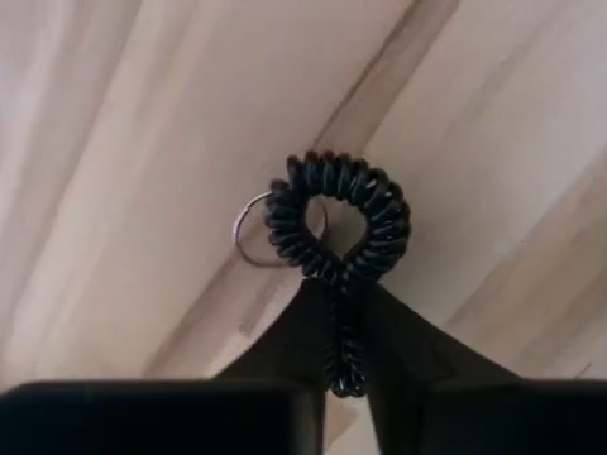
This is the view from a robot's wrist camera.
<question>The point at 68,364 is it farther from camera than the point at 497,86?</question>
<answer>yes</answer>
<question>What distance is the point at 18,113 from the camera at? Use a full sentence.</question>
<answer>The distance between the camera and the point at 18,113 comes out to 12.1 centimeters.</answer>
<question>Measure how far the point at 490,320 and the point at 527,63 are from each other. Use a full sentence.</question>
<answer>The real-world distance between the point at 490,320 and the point at 527,63 is approximately 6.1 centimeters.</answer>
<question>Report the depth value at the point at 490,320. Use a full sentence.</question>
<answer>From where the picture was taken, the point at 490,320 is about 10.3 centimeters away.</answer>
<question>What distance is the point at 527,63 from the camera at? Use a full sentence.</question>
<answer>The range from the camera to the point at 527,63 is 8.7 centimeters.</answer>
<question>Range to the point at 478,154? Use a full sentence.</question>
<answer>Along the camera's viewing axis, the point at 478,154 is 9.4 centimeters out.</answer>
